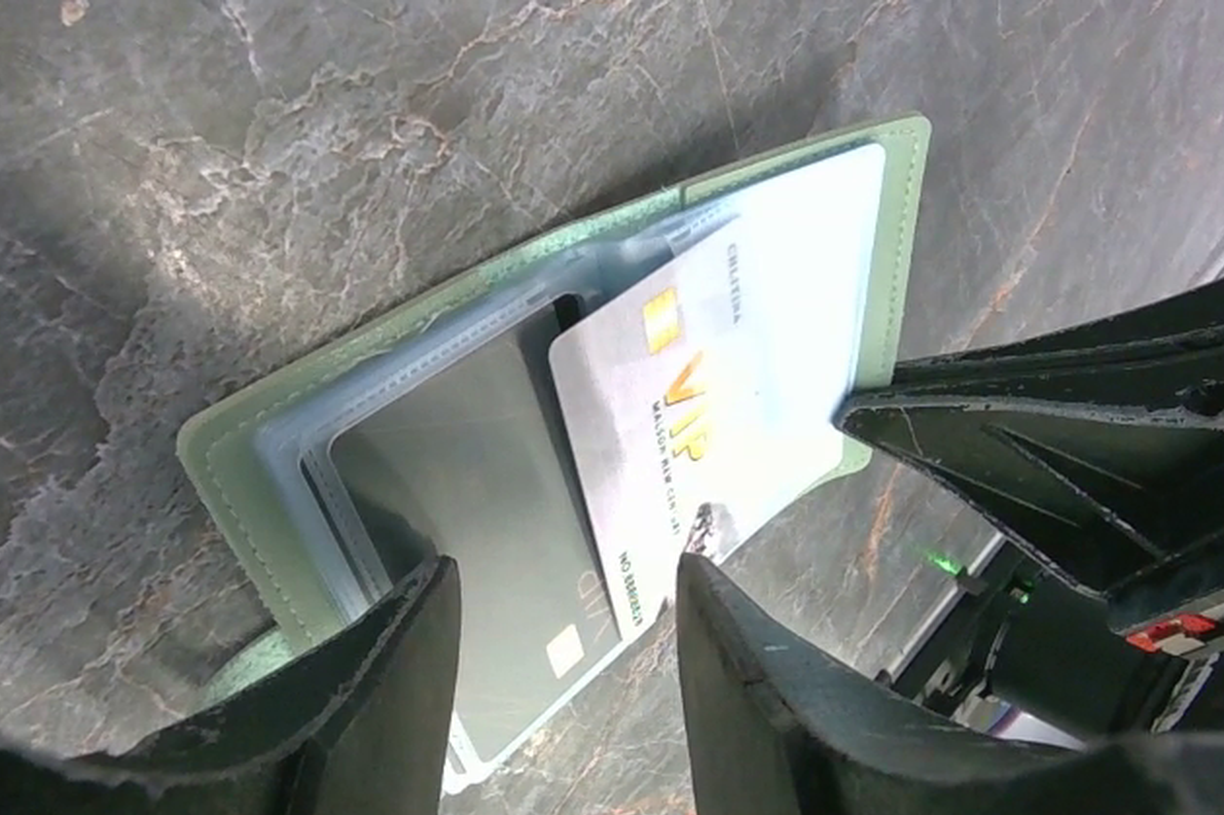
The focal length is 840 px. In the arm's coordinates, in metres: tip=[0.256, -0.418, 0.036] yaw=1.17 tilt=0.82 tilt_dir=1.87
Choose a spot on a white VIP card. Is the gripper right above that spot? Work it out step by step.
White VIP card: at (701, 370)
Spot straight below the gripper: (507, 540)
Offset right in the image ≈ 0.048 m
Offset up in the image ≈ 0.026 m
Image right, in the arm's axes = (cos(yaw), sin(yaw)) = (cos(1.17), sin(1.17)) = (0.390, 0.921)
Image up, in the arm's axes = (-sin(yaw), cos(yaw)) = (-0.921, 0.390)
Move = offset right × image right + offset up × image up = 0.048 × (0.390, 0.921) + 0.026 × (-0.921, 0.390) = (-0.005, 0.054) m
Target = tip + move = (0.256, -0.418) + (-0.005, 0.054) = (0.251, -0.364) m
Length of the move = √((-0.005)² + 0.054²) = 0.054 m
Lined up (within 0.02 m)? 0.054 ≥ 0.02, so no
